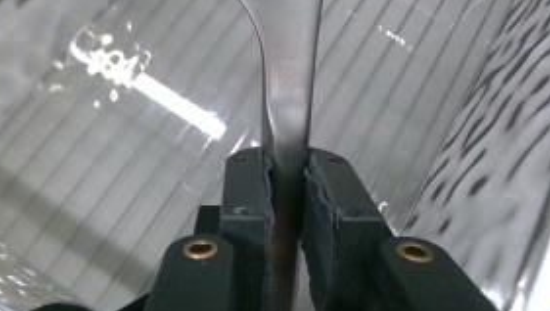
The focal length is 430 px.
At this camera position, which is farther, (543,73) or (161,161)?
(161,161)

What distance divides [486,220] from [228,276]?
82 millimetres

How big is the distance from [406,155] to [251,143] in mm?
63

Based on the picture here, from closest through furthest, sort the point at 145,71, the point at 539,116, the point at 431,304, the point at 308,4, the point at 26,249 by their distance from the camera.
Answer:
the point at 431,304
the point at 308,4
the point at 539,116
the point at 26,249
the point at 145,71

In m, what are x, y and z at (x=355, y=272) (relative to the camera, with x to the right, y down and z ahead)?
(0.014, 0.020, 0.076)

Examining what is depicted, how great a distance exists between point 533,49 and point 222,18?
0.377 feet

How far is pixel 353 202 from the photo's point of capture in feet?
0.261

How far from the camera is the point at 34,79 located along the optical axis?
0.159 meters

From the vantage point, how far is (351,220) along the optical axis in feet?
0.243

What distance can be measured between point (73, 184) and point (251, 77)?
0.080 meters

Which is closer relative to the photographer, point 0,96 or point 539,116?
point 539,116

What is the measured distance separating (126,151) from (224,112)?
0.040 metres

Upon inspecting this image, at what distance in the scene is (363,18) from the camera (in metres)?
0.188

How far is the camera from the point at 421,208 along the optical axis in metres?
0.163

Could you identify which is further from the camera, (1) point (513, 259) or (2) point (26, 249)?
(2) point (26, 249)

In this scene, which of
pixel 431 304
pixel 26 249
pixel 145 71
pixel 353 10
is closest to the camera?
pixel 431 304

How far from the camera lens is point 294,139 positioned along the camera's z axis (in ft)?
0.315

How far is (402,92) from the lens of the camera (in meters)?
0.182

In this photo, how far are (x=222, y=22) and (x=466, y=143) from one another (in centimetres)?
10.6

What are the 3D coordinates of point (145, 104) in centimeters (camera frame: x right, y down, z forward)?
(-5.1, -2.0, 16.3)

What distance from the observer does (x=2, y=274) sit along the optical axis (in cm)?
14.0

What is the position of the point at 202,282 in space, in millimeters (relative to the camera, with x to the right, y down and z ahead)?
(-10, 18, 60)

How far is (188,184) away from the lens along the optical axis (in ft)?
0.516
